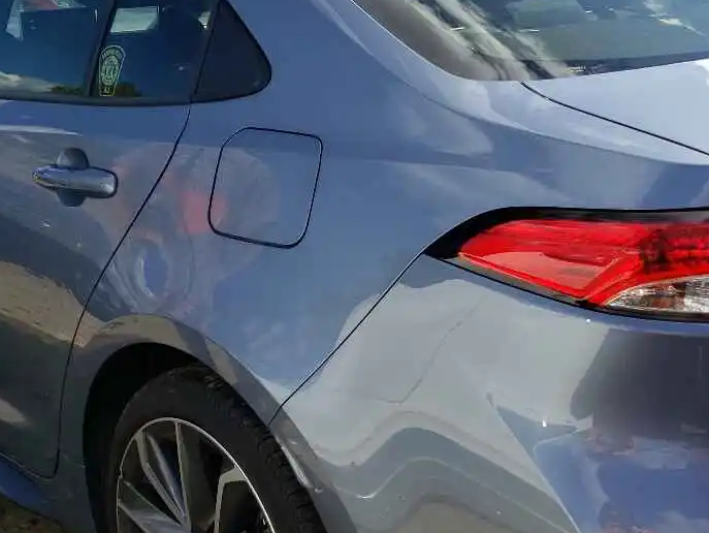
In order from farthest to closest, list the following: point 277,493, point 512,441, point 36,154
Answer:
point 36,154
point 277,493
point 512,441

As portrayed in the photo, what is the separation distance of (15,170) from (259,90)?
71 centimetres

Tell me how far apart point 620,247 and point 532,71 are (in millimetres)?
439

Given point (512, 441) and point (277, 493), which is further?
point (277, 493)

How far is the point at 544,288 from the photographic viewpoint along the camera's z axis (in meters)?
1.79

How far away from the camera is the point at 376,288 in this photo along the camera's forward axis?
6.44 ft

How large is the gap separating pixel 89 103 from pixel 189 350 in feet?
2.07

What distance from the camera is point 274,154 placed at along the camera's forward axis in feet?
7.16

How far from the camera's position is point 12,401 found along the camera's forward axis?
2.87m

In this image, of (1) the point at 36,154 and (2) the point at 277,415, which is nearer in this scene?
(2) the point at 277,415

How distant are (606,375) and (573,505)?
0.19 meters

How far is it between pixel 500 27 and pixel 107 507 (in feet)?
4.27

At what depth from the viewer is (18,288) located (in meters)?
2.71

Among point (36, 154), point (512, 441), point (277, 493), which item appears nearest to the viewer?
point (512, 441)

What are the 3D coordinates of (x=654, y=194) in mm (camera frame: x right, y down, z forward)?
(403, -96, 1719)

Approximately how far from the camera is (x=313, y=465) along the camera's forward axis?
2.07m

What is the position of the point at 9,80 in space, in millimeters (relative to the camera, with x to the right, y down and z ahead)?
(-757, -410, 2866)

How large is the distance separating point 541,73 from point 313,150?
39cm

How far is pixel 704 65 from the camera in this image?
2.12 metres

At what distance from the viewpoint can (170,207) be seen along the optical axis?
2.33 m

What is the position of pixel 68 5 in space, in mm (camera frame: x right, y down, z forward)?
(-612, -559, 2792)

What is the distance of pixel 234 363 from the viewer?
217 cm

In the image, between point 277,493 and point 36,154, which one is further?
point 36,154
